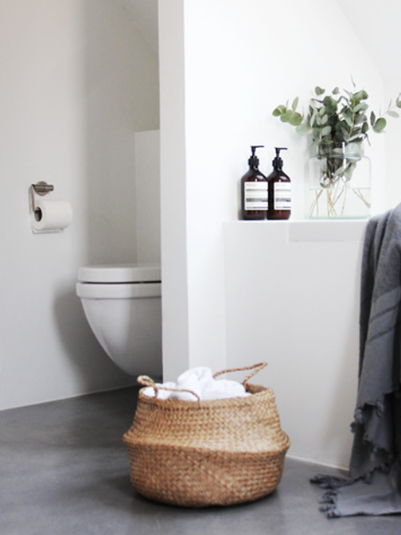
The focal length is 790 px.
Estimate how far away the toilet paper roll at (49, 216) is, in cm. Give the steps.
Opposite edges: (31, 214), (72, 214)
Actual size: about 15.3 cm
Apparent size = 72 - 31 = 41 px
Depth = focal length * actual size / apparent size = 790 * 15.3 / 41 = 294.8 cm
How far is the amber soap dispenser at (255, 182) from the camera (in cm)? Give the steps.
Opposite edges: (254, 145), (254, 220)
Actual size: about 22.3 cm
Apparent size = 220 - 145 = 75 px
Depth = focal length * actual size / apparent size = 790 * 22.3 / 75 = 234.9 cm
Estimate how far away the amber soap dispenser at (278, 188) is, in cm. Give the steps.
Opposite edges: (278, 147), (278, 220)
Actual size: about 22.5 cm
Apparent size = 220 - 147 = 73 px
Depth = focal length * actual size / apparent size = 790 * 22.5 / 73 = 243.5 cm
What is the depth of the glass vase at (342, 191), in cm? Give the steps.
Opposite edges: (364, 153), (364, 219)
Actual size: about 22.5 cm
Apparent size = 219 - 153 = 66 px
Depth = focal length * actual size / apparent size = 790 * 22.5 / 66 = 269.3 cm
